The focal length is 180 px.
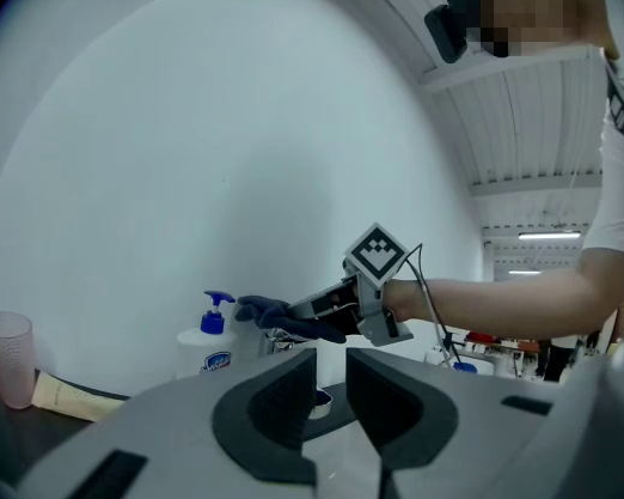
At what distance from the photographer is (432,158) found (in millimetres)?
970

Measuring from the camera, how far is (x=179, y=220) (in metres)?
0.250

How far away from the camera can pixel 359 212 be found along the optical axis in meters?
0.489

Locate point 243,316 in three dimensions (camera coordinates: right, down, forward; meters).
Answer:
(-0.113, 0.108, 0.275)

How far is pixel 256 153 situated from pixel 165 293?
0.290 m

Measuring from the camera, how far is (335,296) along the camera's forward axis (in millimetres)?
240

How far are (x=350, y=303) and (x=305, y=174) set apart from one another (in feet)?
0.967

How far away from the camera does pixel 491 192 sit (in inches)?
72.55

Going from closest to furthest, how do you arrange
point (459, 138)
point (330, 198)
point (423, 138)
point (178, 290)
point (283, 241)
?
point (178, 290) → point (283, 241) → point (330, 198) → point (423, 138) → point (459, 138)

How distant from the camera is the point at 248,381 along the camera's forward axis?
2.51 inches

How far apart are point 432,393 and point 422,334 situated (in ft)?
3.182

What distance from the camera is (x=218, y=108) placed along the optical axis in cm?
27.8

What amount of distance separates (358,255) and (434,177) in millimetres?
1118

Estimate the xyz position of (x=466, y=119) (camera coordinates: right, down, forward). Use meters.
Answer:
(1.594, -1.418, 1.278)

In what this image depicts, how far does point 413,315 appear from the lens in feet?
0.731

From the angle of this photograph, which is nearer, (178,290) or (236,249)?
(178,290)

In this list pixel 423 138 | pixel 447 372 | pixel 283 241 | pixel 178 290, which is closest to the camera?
pixel 447 372

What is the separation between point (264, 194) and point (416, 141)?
959 millimetres

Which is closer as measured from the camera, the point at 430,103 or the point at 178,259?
the point at 178,259

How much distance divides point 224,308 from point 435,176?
1308 mm

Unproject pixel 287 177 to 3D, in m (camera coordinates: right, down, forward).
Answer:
(-0.052, -0.149, 0.363)

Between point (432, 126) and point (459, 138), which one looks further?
point (459, 138)

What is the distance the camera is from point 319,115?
42.1 centimetres
